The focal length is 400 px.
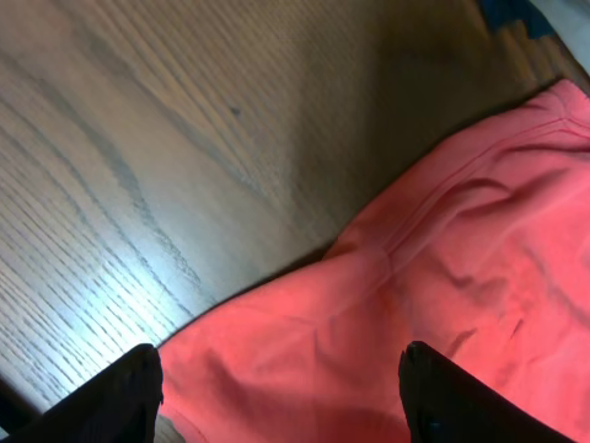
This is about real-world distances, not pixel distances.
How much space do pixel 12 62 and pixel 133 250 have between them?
0.436ft

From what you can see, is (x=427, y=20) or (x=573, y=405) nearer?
(x=427, y=20)

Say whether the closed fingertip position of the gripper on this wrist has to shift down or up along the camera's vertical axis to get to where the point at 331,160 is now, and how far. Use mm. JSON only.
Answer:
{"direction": "up", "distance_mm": 73}

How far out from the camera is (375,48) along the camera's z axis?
259 millimetres

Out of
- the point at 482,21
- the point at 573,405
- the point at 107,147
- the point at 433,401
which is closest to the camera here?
the point at 433,401

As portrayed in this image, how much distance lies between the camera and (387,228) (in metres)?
0.267

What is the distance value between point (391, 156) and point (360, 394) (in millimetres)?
162

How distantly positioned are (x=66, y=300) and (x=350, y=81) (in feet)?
0.749

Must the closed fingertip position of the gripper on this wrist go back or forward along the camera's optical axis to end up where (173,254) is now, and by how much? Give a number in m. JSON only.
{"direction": "forward", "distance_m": 0.157}

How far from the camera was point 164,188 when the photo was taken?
0.248m

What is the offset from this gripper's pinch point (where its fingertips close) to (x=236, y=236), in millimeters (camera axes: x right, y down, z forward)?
(-34, -24, 161)

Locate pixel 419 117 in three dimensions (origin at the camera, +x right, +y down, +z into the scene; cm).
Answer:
(8.2, -6.9, 26.6)

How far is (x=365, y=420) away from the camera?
0.276m

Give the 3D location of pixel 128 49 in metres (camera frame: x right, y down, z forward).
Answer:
(-0.102, -0.105, 0.240)

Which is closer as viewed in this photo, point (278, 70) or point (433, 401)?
point (433, 401)

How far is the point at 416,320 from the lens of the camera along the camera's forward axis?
0.274m

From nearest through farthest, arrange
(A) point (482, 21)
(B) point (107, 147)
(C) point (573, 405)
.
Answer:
(B) point (107, 147) → (A) point (482, 21) → (C) point (573, 405)

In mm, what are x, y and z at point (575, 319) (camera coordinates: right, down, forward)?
(199, 69, 287)

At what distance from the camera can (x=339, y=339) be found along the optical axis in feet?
0.880

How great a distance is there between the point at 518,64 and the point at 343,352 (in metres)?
0.227

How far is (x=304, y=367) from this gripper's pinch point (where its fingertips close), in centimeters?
18.4

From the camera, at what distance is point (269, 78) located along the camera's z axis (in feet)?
0.826

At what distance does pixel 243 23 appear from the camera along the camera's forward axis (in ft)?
0.811

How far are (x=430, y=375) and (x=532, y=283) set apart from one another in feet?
0.806

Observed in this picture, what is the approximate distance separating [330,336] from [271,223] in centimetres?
8.5

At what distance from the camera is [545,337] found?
0.285 meters

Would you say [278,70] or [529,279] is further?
[529,279]
